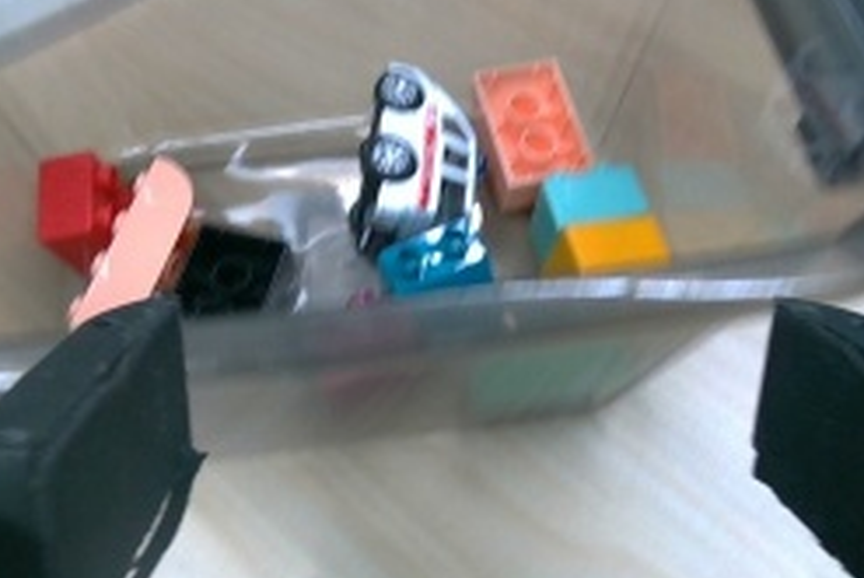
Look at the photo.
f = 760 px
From the image, the width of the orange brick located at (x=533, y=127) is estimated at 0.03 metres.
The z-distance from the camera to the black brick located at (x=236, y=271) is 0.25 metres.
Comparing the blue brick located at (x=435, y=264) with the orange brick located at (x=533, y=127), the object at greater depth is the orange brick.
